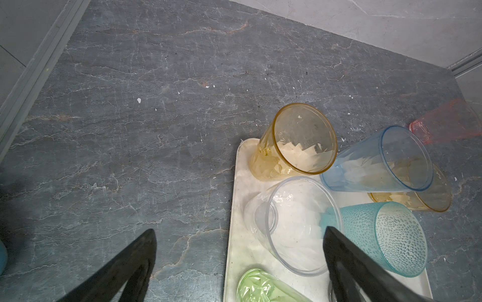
- how far should the hand go to the side and up or down to be in front of the tray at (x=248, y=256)
I need it in inches. No need to be exact.
- 1 in to the right / 7 in down.
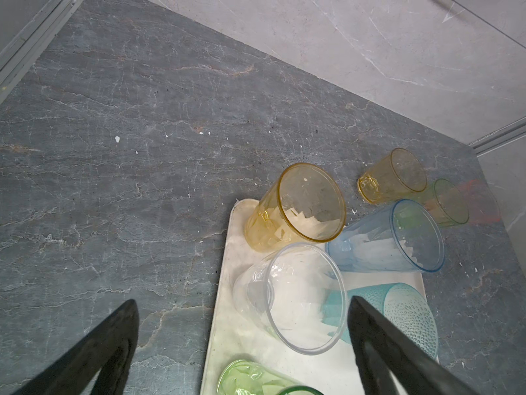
- how far should the hand go to the side and up or down to be in front of the beige tray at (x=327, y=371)
I need it in inches. No need to be exact.
- 5 in to the right / 10 in down.
